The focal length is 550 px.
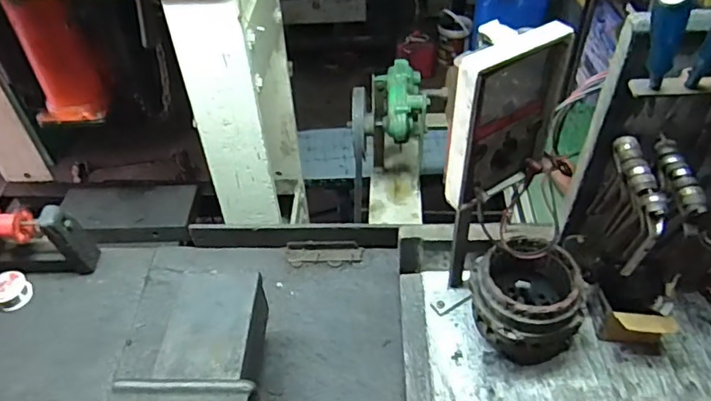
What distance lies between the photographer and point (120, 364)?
78.8cm

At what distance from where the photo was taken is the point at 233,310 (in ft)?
2.149

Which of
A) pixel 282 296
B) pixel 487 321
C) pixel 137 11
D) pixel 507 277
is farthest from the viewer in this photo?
pixel 137 11

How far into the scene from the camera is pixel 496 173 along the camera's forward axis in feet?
1.965

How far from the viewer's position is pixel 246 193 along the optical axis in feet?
3.277

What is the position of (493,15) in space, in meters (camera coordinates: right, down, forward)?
(0.636, -0.857, 2.548)

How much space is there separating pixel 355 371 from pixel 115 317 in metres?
0.383

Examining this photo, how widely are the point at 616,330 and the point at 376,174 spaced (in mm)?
565

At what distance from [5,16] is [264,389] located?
741mm

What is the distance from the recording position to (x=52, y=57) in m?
0.938

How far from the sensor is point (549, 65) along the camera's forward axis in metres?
0.545

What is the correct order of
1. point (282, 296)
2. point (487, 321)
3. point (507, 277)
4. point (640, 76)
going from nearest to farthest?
1. point (640, 76)
2. point (487, 321)
3. point (507, 277)
4. point (282, 296)

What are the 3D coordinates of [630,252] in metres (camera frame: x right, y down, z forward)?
(0.309, 0.059, 0.623)

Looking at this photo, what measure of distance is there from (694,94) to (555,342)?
0.326m

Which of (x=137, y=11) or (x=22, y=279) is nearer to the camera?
(x=22, y=279)

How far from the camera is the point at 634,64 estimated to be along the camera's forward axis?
21.53 inches

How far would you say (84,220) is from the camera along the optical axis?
120.4 cm

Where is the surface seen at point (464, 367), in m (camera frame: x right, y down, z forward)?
(0.144, 0.220, 0.729)

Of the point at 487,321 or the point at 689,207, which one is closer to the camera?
the point at 689,207

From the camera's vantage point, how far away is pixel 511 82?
528 millimetres

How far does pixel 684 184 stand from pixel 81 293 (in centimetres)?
85.3

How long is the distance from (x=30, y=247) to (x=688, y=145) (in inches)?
36.96
